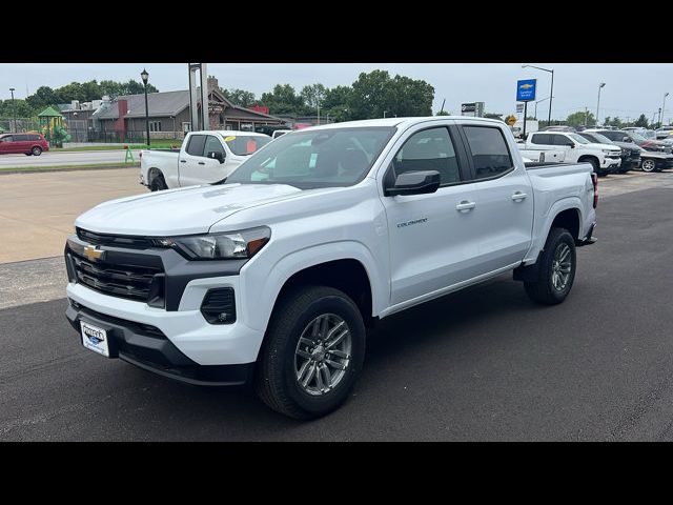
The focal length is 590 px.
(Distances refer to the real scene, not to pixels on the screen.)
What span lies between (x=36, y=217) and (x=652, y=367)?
1154 centimetres

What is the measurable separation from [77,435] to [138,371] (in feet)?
3.28

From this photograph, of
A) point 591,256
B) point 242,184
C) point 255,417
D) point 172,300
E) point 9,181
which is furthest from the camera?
point 9,181

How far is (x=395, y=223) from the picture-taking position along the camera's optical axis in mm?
4125

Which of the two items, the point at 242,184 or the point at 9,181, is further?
the point at 9,181

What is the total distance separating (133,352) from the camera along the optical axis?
132 inches

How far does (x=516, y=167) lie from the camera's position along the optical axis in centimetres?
559

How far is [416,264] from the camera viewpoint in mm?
4324

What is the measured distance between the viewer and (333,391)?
148 inches

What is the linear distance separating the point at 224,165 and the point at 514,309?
864 centimetres

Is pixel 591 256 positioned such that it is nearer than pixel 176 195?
No

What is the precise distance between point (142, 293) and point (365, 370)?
1.89 metres

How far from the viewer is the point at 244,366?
10.7 feet

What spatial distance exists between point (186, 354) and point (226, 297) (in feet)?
1.22

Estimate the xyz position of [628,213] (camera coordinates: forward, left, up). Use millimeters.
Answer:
(14000, -6973, 942)

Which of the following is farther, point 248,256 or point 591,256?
point 591,256

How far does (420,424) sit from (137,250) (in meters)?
1.99

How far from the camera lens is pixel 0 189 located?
17.5 metres

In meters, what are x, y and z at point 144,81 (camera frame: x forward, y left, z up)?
(33.47, 10.96, 9.76)

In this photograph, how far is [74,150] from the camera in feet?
156

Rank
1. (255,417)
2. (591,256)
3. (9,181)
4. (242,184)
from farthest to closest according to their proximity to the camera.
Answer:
(9,181) → (591,256) → (242,184) → (255,417)

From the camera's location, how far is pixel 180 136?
65.7 m

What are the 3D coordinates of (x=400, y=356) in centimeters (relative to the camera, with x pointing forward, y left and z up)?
(480, -52, -85)
